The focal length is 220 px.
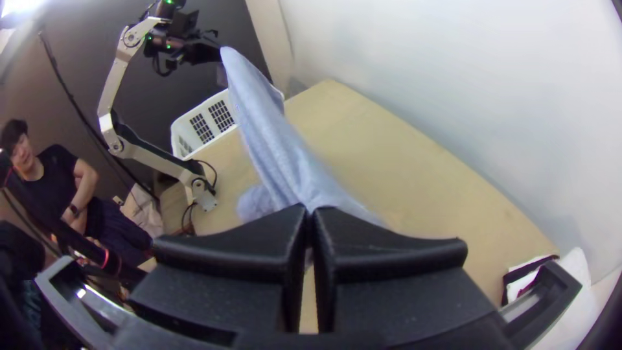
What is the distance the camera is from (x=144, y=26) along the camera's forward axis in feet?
1.02

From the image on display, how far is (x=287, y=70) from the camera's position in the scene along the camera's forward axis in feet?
4.74

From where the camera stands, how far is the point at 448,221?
44.8cm

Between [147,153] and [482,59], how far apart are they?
87.4 centimetres

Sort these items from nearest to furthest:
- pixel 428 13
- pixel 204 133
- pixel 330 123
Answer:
pixel 428 13 < pixel 330 123 < pixel 204 133

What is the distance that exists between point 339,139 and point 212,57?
18.21 inches

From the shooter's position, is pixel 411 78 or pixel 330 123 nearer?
pixel 411 78

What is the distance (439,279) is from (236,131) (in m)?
0.90

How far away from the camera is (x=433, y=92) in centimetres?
58.2

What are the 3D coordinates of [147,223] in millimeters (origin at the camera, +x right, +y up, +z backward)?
(-1318, -600, -1354)

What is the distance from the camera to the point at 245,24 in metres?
1.48

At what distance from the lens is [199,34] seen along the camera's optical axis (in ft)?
1.22

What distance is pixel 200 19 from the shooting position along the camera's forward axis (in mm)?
1265

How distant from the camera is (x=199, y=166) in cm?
61.6

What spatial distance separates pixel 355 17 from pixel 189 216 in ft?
2.85

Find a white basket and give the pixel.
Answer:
(211, 137)

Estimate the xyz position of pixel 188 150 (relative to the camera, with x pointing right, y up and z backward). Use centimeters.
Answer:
(-65.0, -0.8, -105.4)

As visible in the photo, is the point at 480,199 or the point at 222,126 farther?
the point at 222,126
